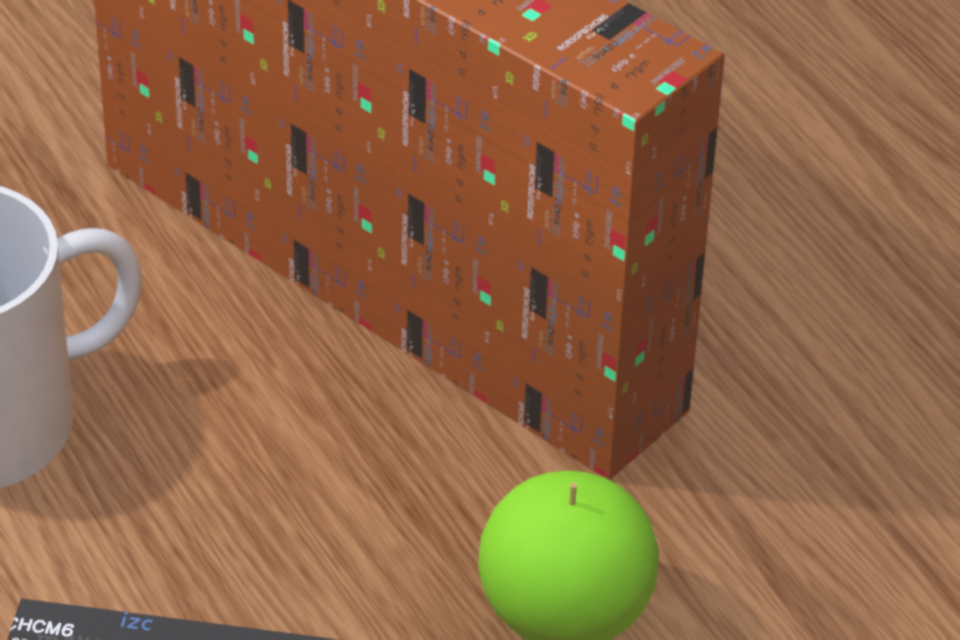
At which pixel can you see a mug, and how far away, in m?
(42, 330), 1.242 m

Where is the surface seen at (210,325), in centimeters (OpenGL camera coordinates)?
(-11.7, -0.2, -135.1)

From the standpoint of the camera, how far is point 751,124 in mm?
1456

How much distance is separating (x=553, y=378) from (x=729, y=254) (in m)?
0.150

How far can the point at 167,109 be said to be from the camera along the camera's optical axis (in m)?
1.364

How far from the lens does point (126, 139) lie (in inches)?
55.13

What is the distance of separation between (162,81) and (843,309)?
0.313m

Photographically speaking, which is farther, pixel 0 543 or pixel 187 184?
pixel 187 184

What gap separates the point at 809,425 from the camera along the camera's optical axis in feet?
4.315

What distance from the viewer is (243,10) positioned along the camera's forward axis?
4.218 ft

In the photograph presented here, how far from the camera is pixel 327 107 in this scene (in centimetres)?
128.2

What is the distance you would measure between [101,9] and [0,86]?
0.125m

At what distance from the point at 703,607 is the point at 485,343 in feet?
0.480

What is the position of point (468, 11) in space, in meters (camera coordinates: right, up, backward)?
(-0.004, 0.118, -1.198)

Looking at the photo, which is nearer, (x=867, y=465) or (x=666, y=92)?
(x=666, y=92)

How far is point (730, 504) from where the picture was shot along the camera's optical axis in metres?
1.281

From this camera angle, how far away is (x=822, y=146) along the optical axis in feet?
4.743

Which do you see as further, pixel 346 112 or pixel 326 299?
pixel 326 299
